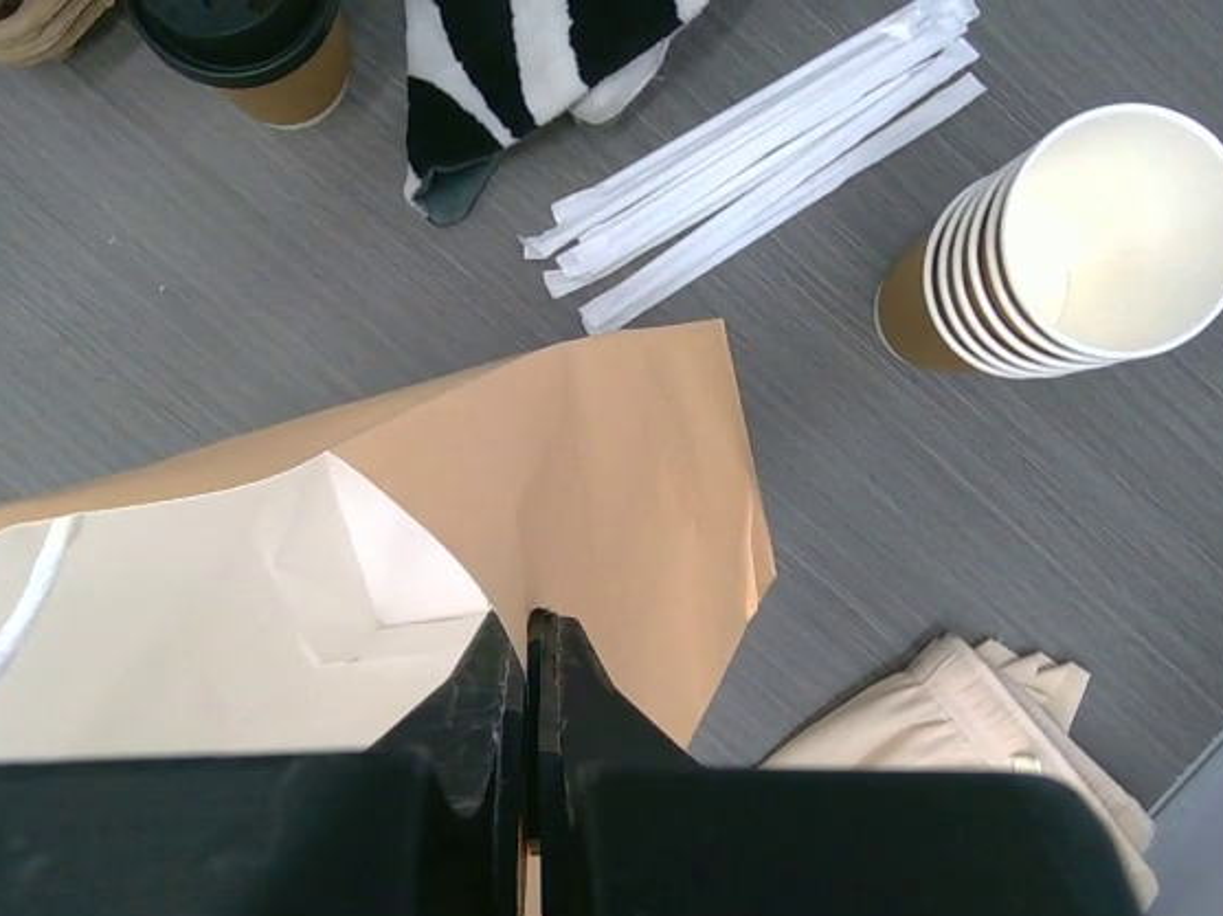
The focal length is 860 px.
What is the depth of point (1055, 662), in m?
0.473
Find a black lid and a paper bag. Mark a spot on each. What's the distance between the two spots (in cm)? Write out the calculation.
Black lid: pixel (222, 42), depth ≈ 33.6 cm
Paper bag: pixel (135, 581), depth ≈ 23.6 cm
Difference in the image plane ≈ 20.7 cm
Depth difference = 33.6 - 23.6 = 10.0 cm
Total distance = sqrt(difference in the image plane^2 + depth difference^2) = sqrt(20.7^2 + 10.0^2) = 23.0 cm
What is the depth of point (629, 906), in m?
0.032
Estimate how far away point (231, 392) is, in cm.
44.7
